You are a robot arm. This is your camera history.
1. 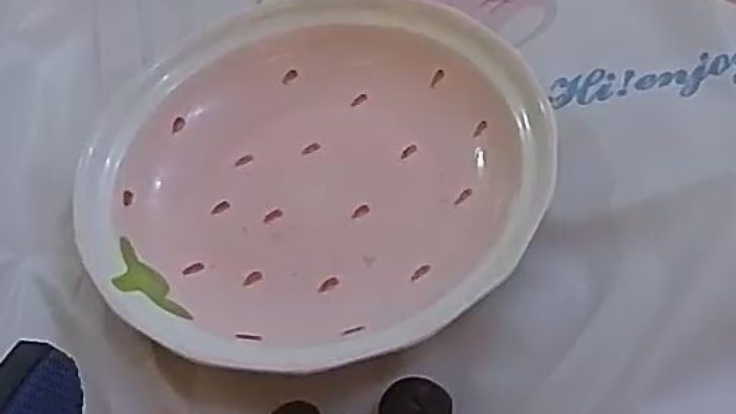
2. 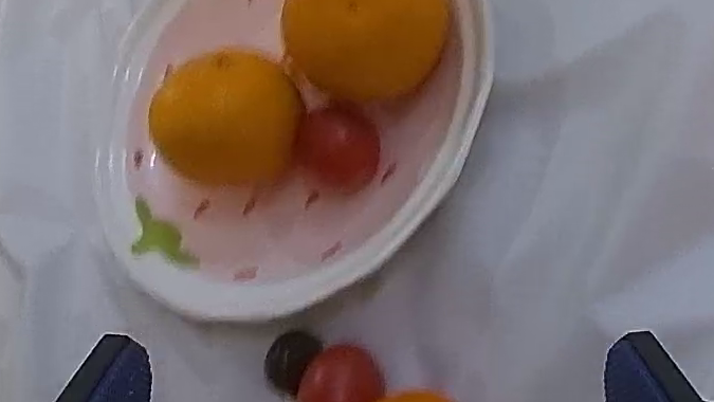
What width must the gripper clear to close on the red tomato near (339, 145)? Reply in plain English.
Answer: 1.3 inches wide.
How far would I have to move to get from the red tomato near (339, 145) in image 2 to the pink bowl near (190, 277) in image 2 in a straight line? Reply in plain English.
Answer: Straight line: 3.3 inches.
